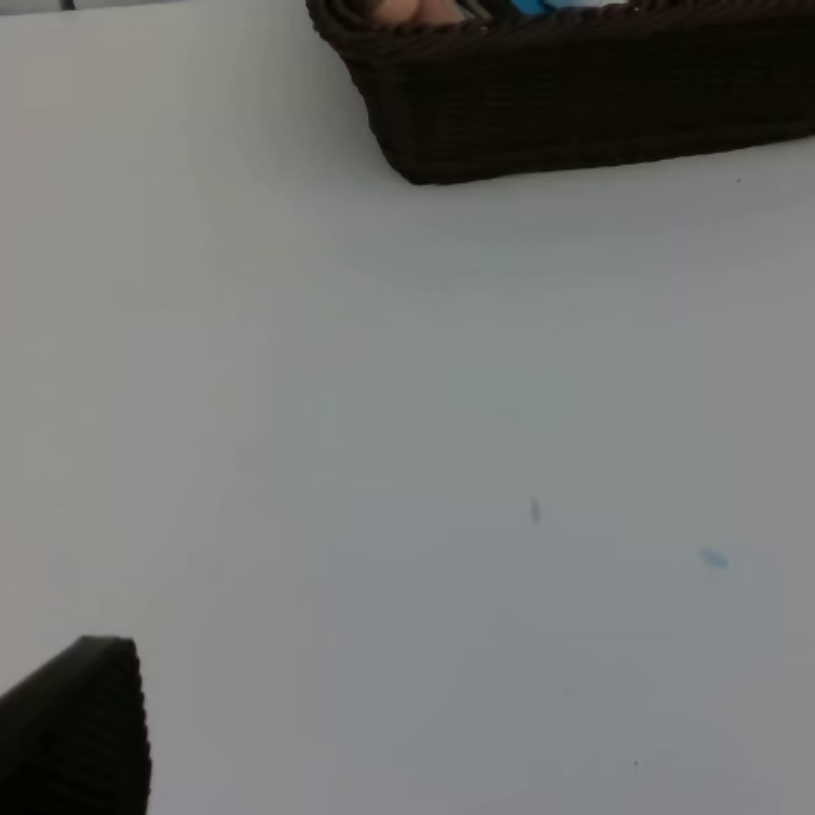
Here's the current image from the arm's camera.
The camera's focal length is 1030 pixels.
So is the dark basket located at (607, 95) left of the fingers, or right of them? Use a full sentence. The lateral correction needed for the dark basket is to the right.
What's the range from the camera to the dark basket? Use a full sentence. The camera is separated from the dark basket by 0.432 m.
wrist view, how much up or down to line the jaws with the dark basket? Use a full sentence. According to the wrist camera, the dark basket sits relative to the claw's center line at 0.028 m up.
